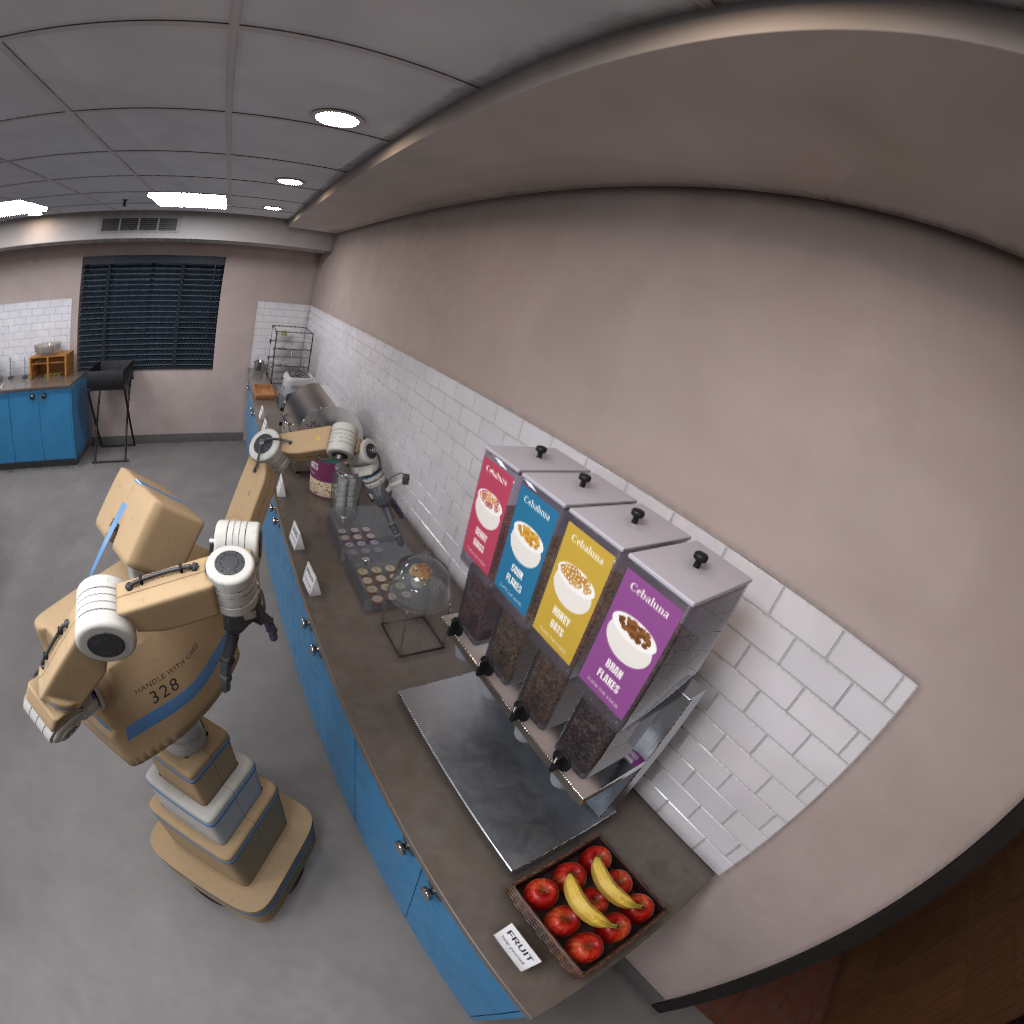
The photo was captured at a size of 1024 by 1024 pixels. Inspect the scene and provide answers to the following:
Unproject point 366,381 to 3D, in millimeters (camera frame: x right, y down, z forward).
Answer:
(-887, -795, 2613)

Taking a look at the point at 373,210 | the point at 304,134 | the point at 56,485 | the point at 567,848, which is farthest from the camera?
the point at 56,485

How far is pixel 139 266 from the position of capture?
2956mm

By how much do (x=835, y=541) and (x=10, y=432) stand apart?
220.60 inches

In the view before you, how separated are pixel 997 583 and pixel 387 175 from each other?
2.074 metres

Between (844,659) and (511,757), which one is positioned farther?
(511,757)

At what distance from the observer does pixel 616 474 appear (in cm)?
111.9

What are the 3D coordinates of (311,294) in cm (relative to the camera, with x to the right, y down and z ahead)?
(-212.8, -230.8, 415.2)

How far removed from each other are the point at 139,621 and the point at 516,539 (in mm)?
648

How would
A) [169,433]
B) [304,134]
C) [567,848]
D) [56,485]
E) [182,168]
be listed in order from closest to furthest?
[567,848], [304,134], [182,168], [56,485], [169,433]

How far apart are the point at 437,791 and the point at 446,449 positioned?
49.79 inches

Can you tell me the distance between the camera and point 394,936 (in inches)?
42.76

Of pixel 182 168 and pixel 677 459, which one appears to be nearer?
pixel 677 459

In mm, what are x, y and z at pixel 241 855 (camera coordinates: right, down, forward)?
(-791, 1004, 900)

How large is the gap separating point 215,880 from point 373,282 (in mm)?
3129

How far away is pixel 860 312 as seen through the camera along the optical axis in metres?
0.602

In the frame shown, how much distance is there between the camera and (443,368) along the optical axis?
1828mm

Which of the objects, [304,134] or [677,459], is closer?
[677,459]

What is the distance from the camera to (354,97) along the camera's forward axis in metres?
0.780

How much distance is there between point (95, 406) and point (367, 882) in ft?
16.262

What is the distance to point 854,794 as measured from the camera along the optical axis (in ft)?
1.993

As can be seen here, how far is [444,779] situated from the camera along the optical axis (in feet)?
3.286

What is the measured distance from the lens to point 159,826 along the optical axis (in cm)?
98.4
